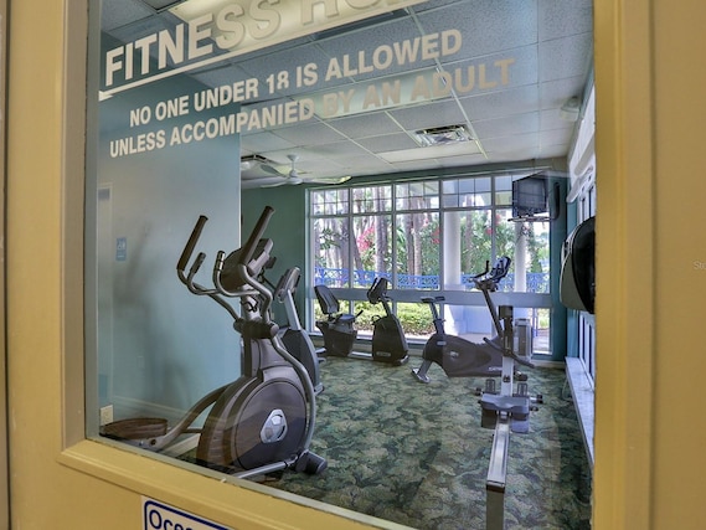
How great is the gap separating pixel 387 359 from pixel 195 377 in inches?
113

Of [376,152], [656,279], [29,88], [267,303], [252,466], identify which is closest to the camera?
[656,279]

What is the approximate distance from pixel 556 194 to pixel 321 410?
2744 millimetres

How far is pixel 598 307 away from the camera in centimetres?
53

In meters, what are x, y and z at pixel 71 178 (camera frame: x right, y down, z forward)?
(-0.71, -0.22, 0.94)

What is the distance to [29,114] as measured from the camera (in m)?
0.98

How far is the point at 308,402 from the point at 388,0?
271 cm

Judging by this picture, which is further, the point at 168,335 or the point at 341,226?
the point at 341,226

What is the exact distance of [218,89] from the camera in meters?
0.98

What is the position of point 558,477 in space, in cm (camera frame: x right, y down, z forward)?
(100, 103, 188)

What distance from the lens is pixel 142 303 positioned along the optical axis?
2215mm

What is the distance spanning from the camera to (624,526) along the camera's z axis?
0.49m

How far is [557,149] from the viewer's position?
227 centimetres

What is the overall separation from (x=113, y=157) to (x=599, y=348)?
1.31 m

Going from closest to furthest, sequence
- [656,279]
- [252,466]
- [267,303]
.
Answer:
[656,279]
[252,466]
[267,303]

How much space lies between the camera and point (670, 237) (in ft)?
1.57

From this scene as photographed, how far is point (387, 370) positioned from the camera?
4805 millimetres

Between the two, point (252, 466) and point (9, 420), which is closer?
point (9, 420)

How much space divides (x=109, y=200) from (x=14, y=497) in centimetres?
86

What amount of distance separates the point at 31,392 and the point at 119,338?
0.77 m

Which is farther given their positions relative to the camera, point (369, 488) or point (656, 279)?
point (369, 488)

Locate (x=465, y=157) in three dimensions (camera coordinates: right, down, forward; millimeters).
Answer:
(1197, -1148, 4106)

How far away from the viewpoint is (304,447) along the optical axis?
2.79 meters
